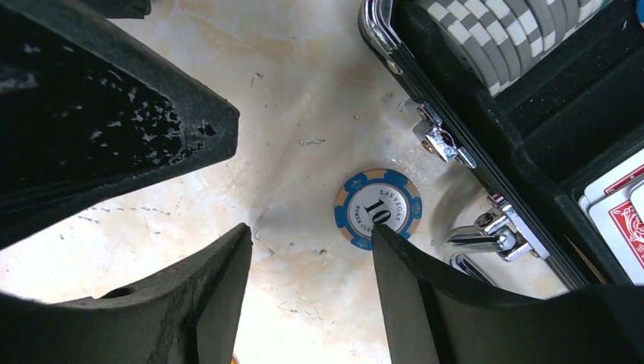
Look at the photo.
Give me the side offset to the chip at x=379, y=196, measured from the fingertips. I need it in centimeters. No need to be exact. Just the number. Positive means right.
3

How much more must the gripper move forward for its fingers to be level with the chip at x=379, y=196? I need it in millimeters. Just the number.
11

